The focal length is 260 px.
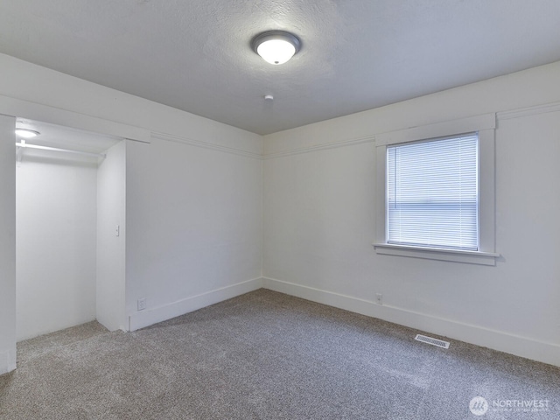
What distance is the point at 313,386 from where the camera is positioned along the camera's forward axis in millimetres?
1994

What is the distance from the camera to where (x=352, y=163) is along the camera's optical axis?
349cm

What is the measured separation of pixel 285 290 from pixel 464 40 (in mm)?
3599

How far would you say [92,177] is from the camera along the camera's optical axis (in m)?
3.42

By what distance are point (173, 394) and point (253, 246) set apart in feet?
8.52

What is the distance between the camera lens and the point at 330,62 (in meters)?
2.26

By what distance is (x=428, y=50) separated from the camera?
2.09 m

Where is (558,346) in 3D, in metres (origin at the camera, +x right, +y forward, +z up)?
(2.35, 2.24, -1.16)

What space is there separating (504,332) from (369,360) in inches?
52.3

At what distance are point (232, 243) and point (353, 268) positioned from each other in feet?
5.87

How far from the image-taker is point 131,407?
1.77 metres

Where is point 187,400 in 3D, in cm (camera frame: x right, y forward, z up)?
(-64, 184, -132)

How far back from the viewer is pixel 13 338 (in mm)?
2195

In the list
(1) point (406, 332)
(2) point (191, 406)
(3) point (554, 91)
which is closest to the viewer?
(2) point (191, 406)

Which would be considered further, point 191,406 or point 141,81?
point 141,81

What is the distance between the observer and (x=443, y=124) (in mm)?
2781

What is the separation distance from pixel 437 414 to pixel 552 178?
215 centimetres

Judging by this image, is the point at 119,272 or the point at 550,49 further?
the point at 119,272

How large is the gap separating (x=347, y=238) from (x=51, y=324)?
3.73m

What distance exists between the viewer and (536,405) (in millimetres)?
1802

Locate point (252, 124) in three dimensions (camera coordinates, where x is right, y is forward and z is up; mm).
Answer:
(-409, 3934, 1267)

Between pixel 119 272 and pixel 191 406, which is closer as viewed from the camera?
pixel 191 406

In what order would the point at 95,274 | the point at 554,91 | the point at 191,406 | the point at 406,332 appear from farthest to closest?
the point at 95,274 → the point at 406,332 → the point at 554,91 → the point at 191,406
